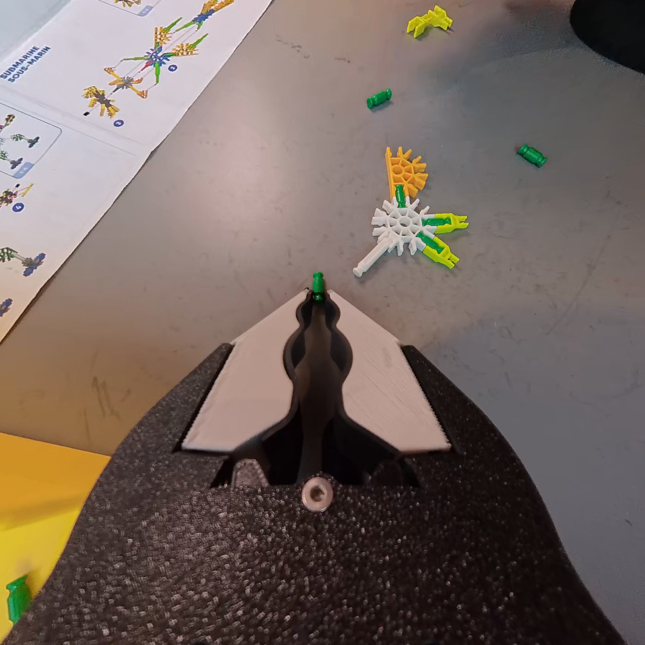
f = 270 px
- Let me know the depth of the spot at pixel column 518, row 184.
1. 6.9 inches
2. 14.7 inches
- 1.
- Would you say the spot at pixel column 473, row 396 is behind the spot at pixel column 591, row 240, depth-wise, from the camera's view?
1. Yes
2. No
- 2.
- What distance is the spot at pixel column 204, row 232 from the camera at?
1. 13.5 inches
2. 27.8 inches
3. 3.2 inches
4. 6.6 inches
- 4.
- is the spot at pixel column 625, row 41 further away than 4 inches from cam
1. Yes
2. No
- 1.
